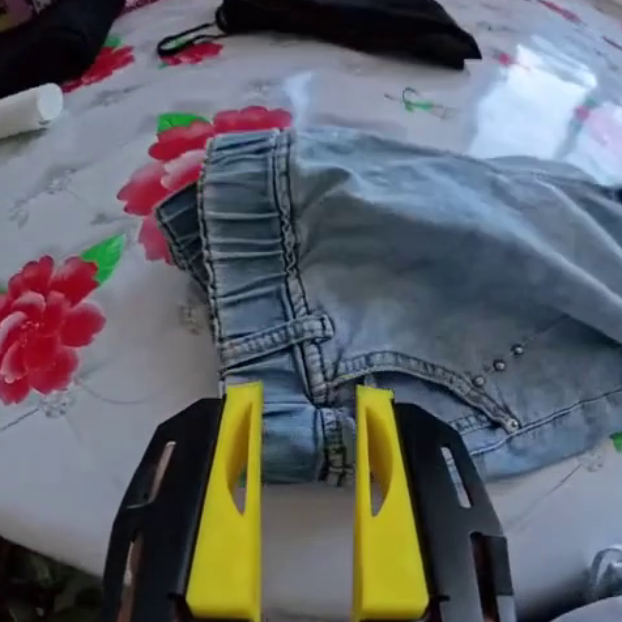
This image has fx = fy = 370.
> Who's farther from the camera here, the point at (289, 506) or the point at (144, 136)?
the point at (144, 136)
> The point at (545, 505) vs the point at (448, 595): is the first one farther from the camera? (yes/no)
yes
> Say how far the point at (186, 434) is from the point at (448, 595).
roughly 7.5 cm
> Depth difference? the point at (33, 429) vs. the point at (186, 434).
roughly 9.1 cm
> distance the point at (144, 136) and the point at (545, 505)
roughly 42.5 cm
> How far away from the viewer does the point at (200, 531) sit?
roughly 6.6 cm
